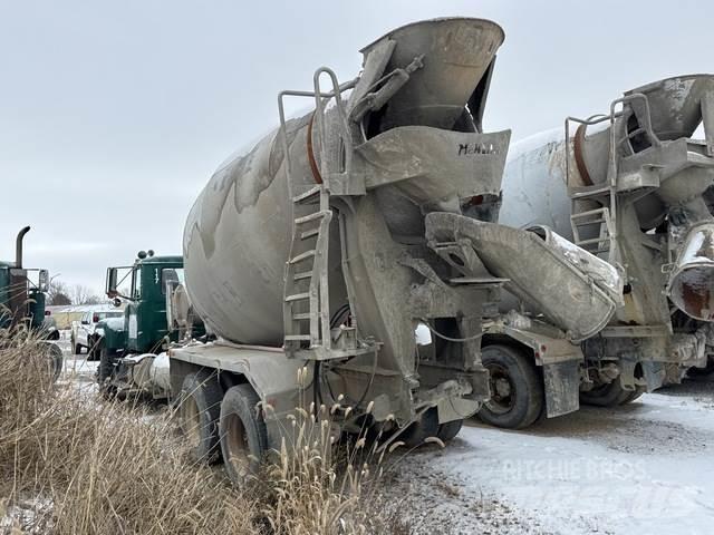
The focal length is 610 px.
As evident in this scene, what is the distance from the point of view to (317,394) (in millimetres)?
4703

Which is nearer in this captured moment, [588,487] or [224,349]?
[588,487]

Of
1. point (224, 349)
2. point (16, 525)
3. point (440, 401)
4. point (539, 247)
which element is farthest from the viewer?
point (224, 349)

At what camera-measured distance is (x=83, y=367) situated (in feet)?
14.1

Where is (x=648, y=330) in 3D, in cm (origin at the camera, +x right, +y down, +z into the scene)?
(307, 66, 641)

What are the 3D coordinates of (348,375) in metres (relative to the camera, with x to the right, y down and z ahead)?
(-0.07, 0.84, 4.78)

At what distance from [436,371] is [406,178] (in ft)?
6.01

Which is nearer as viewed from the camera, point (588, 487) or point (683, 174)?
point (588, 487)

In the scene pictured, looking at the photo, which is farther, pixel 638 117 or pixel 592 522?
pixel 638 117

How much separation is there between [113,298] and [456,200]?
7.27 metres

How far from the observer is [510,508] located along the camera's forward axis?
4.39 m

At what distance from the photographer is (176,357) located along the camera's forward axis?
6.33 meters

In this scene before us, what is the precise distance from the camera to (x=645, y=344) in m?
6.51

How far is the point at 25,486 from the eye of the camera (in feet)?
10.5

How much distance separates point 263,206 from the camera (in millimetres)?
4875

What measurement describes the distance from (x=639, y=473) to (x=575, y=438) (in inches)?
51.4

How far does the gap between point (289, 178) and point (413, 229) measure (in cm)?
101

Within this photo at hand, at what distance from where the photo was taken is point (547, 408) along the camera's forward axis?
21.1ft

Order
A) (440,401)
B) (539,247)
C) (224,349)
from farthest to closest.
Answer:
1. (224,349)
2. (440,401)
3. (539,247)

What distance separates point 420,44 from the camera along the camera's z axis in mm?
3898

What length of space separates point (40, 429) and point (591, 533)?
347 centimetres

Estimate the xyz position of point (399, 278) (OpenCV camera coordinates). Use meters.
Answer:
(0.31, 0.08, 4.45)

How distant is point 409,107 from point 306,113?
0.89 meters
